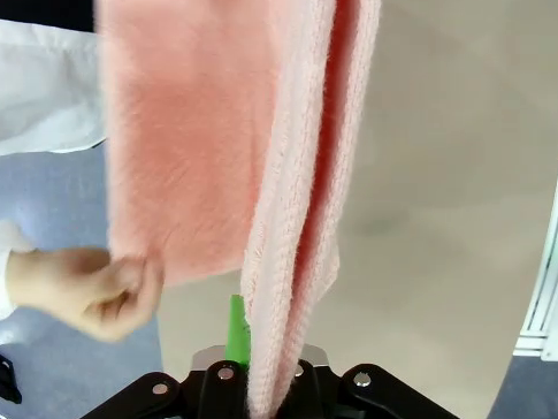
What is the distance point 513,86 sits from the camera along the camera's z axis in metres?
0.47

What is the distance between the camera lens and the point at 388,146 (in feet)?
1.73

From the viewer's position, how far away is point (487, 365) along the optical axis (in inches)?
22.95

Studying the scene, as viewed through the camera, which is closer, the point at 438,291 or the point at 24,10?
the point at 24,10

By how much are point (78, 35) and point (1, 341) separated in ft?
8.55

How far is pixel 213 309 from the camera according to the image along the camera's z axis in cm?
65.8

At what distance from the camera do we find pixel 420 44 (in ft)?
1.57

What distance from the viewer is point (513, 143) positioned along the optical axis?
48.7 centimetres

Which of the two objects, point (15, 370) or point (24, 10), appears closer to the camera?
point (24, 10)

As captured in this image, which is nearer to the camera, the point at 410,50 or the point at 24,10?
the point at 24,10

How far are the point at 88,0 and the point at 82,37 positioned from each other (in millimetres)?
49

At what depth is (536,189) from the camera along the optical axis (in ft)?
1.62

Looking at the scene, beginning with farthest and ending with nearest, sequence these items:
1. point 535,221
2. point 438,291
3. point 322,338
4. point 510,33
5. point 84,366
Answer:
1. point 84,366
2. point 322,338
3. point 438,291
4. point 535,221
5. point 510,33

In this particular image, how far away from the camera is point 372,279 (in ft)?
1.92

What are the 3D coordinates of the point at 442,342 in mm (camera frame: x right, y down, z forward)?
(252, 203, 588)

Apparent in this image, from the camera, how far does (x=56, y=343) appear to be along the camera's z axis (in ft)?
6.74

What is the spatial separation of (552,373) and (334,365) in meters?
1.56

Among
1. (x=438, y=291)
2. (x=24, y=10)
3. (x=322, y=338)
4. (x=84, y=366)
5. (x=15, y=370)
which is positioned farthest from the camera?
(x=15, y=370)

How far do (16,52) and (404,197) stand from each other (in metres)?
0.50

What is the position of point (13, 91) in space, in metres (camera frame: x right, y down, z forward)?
(-0.289, -0.129, 0.379)

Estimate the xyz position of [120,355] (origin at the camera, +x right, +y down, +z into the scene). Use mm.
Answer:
(-806, 747, 1944)

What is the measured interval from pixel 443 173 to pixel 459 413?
0.42 metres

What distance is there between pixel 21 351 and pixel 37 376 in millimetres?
196
